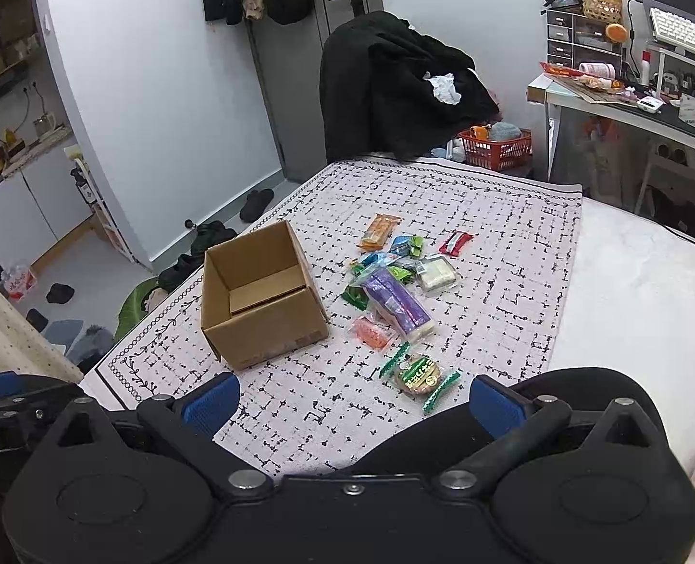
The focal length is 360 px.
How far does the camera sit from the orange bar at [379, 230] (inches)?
25.8 in
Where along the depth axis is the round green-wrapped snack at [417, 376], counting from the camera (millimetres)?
411 mm
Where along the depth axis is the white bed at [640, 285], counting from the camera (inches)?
18.1 in
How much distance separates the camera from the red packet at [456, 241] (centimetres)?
59.4 cm
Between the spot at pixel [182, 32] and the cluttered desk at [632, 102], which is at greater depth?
The spot at pixel [182, 32]
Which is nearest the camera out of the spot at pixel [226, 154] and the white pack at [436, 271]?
The white pack at [436, 271]
